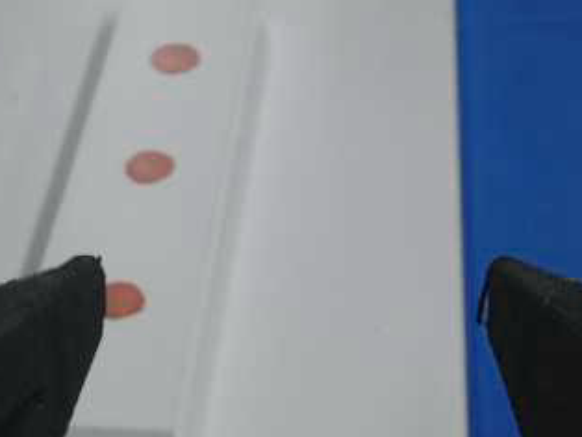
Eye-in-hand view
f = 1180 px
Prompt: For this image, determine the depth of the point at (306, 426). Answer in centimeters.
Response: 36

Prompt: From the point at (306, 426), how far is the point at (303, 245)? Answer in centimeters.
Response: 8

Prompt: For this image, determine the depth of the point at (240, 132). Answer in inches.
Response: 18

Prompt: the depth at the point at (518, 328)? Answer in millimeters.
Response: 149

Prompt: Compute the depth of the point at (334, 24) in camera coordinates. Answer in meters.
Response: 0.51

